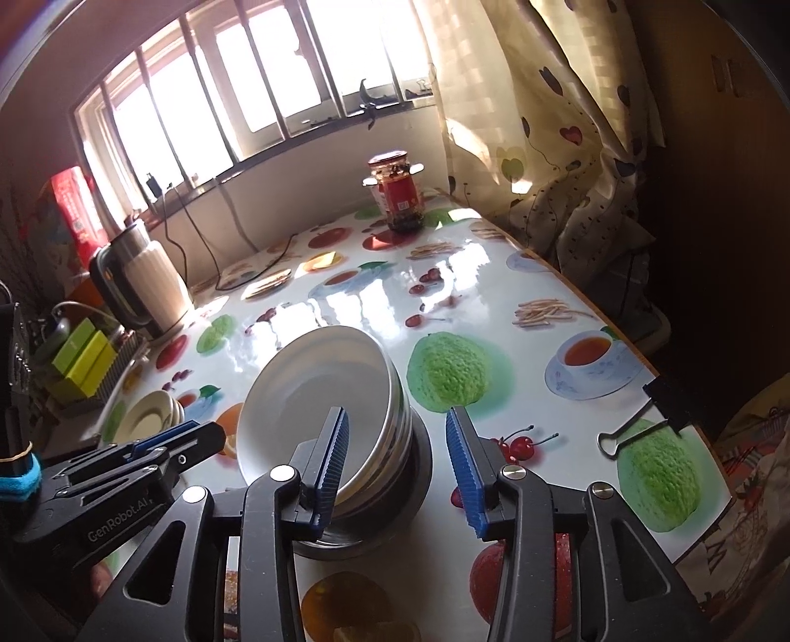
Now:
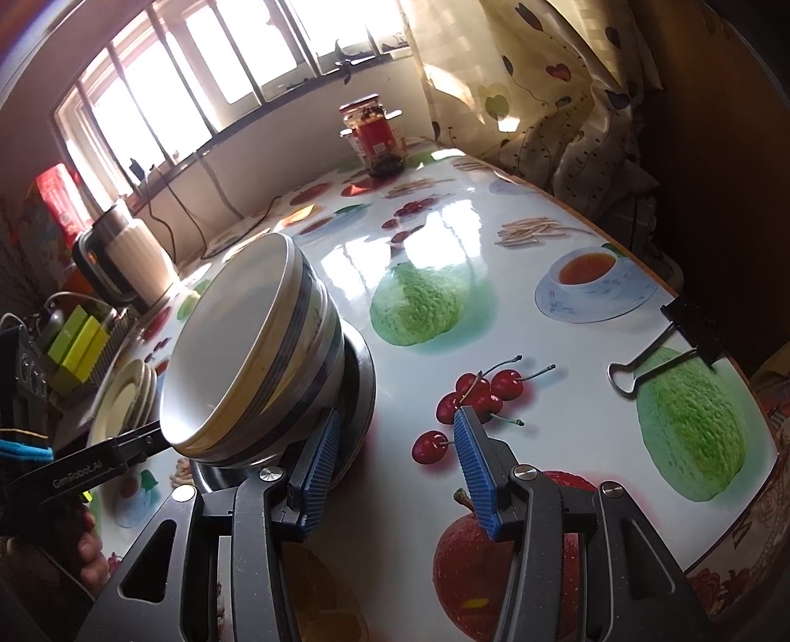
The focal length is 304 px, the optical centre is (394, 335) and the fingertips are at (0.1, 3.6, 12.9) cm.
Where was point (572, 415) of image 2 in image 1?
[569, 472]
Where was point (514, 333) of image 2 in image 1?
[528, 407]
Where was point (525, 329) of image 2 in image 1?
[537, 404]
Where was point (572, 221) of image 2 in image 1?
[578, 303]
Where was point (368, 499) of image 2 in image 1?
[416, 538]
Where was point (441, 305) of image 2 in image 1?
[469, 379]
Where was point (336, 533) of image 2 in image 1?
[391, 565]
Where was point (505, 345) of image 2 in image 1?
[521, 417]
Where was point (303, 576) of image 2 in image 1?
[362, 599]
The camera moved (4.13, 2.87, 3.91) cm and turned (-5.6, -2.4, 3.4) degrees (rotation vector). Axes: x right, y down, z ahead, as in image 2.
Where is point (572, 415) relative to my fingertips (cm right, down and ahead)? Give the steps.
Same point in image 1: (569, 472)
Lens distortion: too large to triangulate
Depth: about 12.6 cm
Right of the camera: about 8.6 cm
Down from the camera: about 3.9 cm
Offset = (right, down, depth) - fingertips = (8.6, 3.9, 12.6) - (0.1, 3.6, 12.9) = (8.5, 0.3, -0.3) cm
Between the fingers? no
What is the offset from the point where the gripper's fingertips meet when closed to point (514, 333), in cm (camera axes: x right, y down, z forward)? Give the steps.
Same point in image 1: (528, 407)
Lens distortion: too large to triangulate
Depth: about 17.0 cm
Right of the camera: about 7.1 cm
Down from the camera: about -0.1 cm
Offset = (right, down, depth) - fingertips = (7.1, -0.1, 17.0) - (0.1, 3.6, 12.9) = (7.0, -3.7, 4.1) cm
Between the fingers? no
